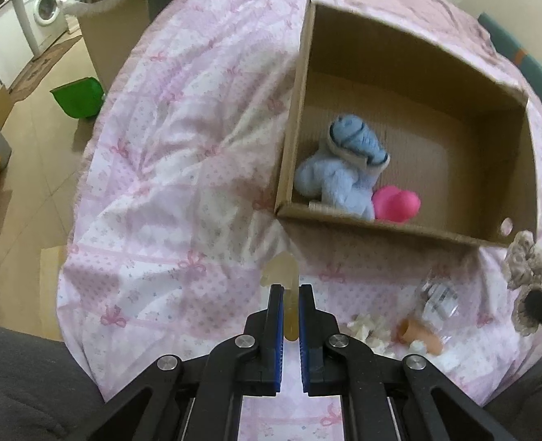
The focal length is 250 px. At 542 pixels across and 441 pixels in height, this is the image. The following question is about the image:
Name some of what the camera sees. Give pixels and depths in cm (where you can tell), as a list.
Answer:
- green bin (79,98)
- pink rubber toy (397,203): 21.6 cm
- orange tube (420,334): 18.5 cm
- light blue plush sock (342,168): 20.5 cm
- bedspread (170,192): 21.6 cm
- beige lace-trimmed scrunchie (526,270)

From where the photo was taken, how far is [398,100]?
0.256 meters

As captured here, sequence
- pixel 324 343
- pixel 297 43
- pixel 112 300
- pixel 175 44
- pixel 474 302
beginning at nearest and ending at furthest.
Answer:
pixel 324 343 → pixel 112 300 → pixel 474 302 → pixel 175 44 → pixel 297 43

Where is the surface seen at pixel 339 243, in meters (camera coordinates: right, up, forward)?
(0.063, -0.021, 0.225)

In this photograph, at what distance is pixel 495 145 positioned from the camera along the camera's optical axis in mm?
223

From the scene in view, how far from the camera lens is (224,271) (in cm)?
20.5

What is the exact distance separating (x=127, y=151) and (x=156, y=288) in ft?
0.522

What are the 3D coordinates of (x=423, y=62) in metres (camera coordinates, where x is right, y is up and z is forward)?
(0.151, 0.164, 0.185)

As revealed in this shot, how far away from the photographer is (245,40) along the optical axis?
0.324 metres

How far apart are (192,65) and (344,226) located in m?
0.284

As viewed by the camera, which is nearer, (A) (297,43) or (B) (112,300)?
(B) (112,300)

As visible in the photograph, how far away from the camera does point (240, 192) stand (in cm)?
22.7

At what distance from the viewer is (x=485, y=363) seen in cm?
16.4

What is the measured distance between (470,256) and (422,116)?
0.185 m

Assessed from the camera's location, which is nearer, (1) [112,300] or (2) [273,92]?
(1) [112,300]

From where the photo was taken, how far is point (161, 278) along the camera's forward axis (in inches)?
7.67

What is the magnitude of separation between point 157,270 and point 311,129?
202mm

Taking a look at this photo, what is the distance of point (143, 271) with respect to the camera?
19.2 centimetres
